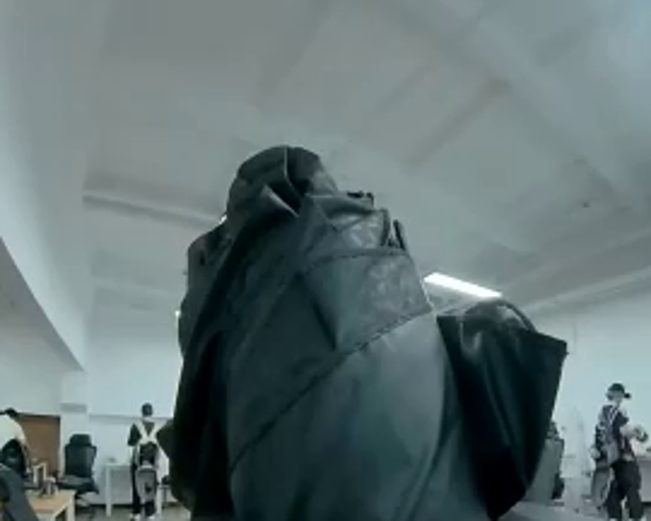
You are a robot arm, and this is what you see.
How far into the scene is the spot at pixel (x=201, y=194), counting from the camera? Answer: approx. 3.56 m
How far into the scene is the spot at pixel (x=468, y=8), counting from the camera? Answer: approx. 2.14 m
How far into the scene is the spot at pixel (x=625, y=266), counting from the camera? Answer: approx. 3.76 m
